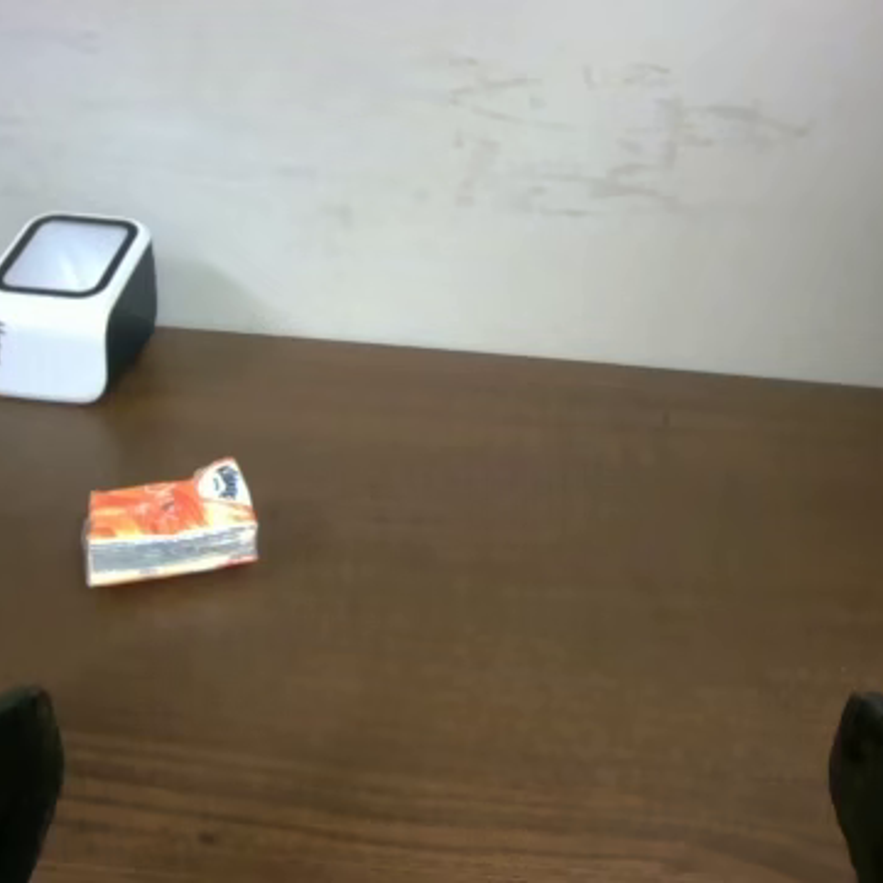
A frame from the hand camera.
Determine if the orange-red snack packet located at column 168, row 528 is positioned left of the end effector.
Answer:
Yes
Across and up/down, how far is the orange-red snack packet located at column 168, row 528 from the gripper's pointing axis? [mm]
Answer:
Left by 124 millimeters; down by 112 millimeters
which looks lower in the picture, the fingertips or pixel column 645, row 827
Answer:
Pixel column 645, row 827
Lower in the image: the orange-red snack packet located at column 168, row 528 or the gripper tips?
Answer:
The gripper tips
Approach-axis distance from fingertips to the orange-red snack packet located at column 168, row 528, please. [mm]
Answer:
About 233 millimeters
